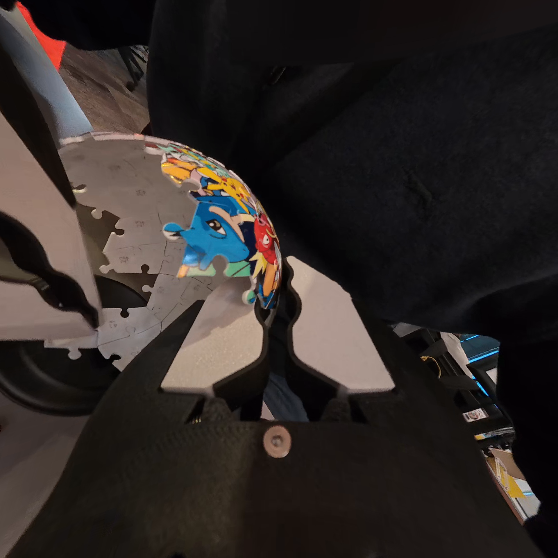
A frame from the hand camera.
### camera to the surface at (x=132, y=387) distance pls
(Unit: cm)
roughly 6.3 cm

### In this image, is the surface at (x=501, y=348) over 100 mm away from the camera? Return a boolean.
true

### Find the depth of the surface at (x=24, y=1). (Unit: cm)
roughly 20.0 cm

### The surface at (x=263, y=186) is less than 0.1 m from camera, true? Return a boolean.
false

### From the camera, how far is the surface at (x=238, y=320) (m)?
roughly 0.084 m

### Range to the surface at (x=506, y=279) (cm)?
roughly 15.2 cm

